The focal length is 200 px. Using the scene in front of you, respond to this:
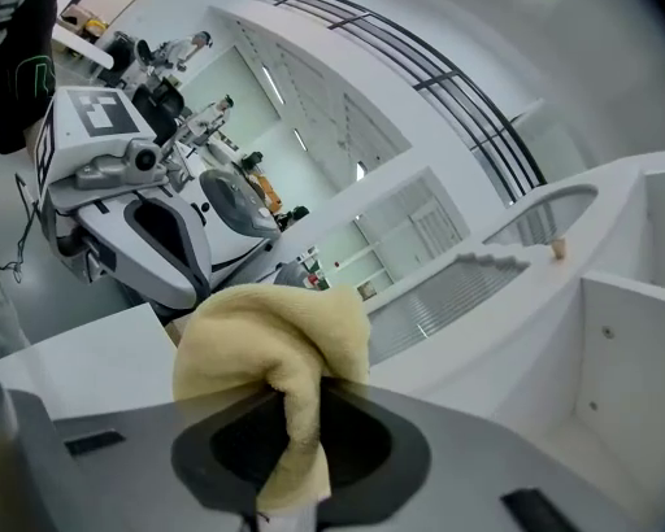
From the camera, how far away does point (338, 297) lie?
9.7 cm

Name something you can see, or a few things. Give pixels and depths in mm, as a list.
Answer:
- cloth (270, 336): 86 mm

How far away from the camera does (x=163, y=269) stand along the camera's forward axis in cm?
9.5

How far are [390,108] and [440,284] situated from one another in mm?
1929

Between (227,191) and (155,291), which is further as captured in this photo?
(227,191)

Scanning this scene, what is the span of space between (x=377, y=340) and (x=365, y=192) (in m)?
1.492

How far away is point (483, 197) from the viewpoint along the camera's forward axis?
146.6 centimetres

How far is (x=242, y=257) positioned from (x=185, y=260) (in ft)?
3.722

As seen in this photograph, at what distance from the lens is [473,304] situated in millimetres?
213

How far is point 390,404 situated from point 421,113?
2.160 m

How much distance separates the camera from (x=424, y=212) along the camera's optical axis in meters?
2.263

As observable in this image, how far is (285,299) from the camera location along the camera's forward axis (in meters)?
0.092

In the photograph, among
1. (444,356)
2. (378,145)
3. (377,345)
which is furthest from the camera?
(378,145)

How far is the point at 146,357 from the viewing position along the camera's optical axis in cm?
35.9

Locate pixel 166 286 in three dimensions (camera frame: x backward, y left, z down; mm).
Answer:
(-94, 100, 11)

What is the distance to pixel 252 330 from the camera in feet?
0.284

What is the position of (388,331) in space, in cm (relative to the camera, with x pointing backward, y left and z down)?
(-27.9, -8.5, 9.6)

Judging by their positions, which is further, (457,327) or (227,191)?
(227,191)
